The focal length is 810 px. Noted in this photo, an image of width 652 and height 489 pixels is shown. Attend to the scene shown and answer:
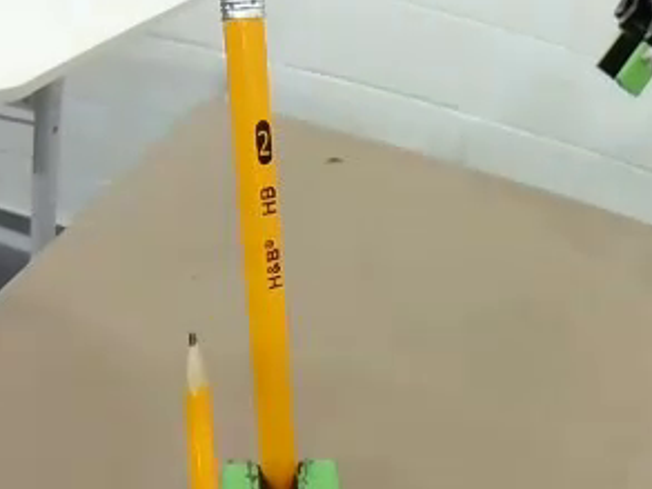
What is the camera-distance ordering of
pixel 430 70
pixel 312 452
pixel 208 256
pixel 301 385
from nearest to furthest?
pixel 312 452, pixel 301 385, pixel 208 256, pixel 430 70

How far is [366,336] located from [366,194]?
18.7 cm

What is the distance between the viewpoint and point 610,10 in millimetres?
1502

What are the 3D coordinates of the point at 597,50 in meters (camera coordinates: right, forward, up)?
(0.554, 1.551, 0.396)

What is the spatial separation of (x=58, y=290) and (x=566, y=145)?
1411 mm

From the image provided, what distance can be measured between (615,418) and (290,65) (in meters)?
1.39

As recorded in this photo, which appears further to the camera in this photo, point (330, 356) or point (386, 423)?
point (330, 356)

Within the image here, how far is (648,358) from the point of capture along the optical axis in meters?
0.53

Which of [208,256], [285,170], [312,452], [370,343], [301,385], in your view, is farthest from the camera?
[285,170]

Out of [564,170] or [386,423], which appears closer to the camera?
[386,423]

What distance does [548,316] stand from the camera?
542 mm

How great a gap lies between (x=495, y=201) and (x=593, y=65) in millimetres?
1024

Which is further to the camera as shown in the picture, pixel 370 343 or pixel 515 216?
pixel 515 216

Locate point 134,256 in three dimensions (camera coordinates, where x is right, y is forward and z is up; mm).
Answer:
(-119, 495, -7)

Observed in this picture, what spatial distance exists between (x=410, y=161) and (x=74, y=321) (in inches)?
14.73

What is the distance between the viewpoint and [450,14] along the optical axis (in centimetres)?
160.2

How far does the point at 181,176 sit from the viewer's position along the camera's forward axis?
59.5 centimetres

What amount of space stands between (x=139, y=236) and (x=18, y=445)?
198 mm

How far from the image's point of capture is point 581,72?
5.210 ft

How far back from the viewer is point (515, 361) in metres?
0.49

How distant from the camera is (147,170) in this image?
59.3cm

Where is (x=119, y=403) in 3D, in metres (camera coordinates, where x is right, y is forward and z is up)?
(-0.101, 0.382, -0.078)

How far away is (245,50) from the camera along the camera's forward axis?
12.9 centimetres
